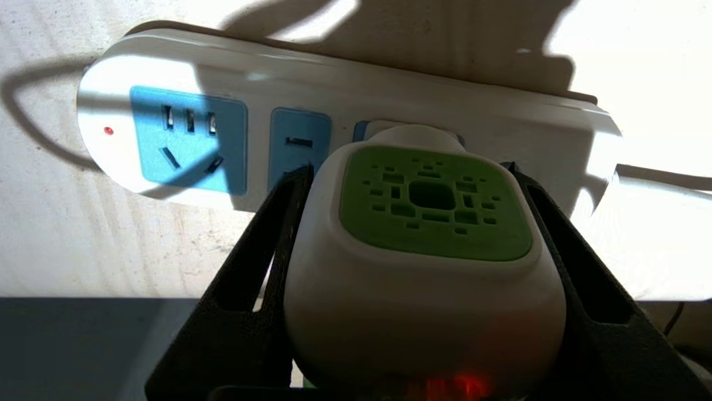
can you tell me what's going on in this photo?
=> a black gripper is holding a rounded white device with a green patterned top in front of a white power strip with blue sockets, with strong sunlight and shadows across the pale surface.
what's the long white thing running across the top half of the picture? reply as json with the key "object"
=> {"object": "power strip"}
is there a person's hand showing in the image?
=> no, no hand in view
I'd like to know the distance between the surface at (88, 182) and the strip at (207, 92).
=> ~0.085 m
